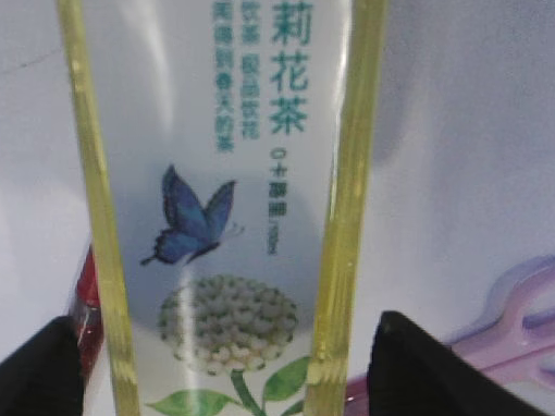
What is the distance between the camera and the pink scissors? 0.181 m
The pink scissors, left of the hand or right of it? right
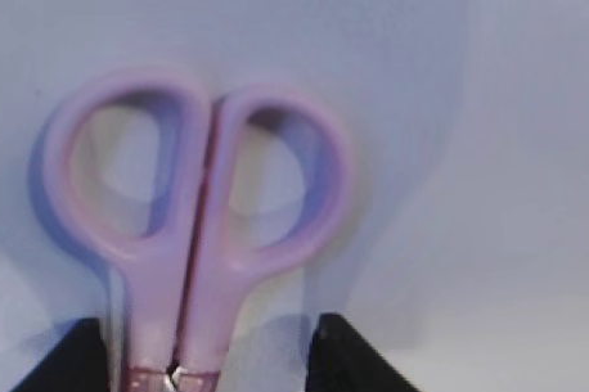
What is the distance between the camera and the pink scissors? 0.114 m
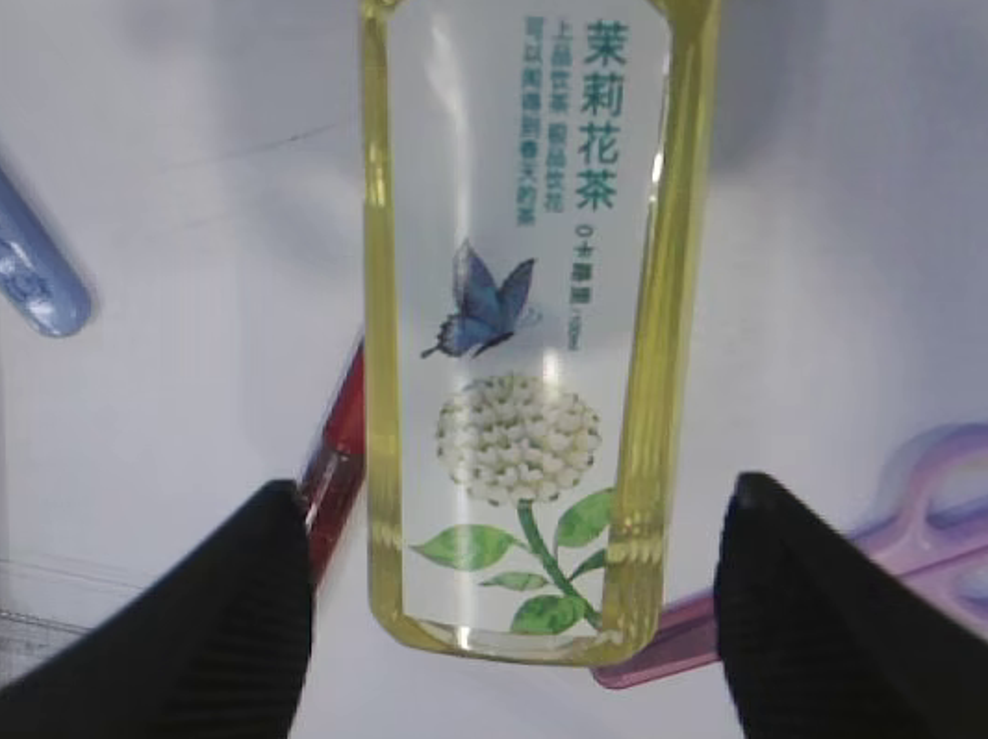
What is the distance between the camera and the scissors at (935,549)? 0.218 m
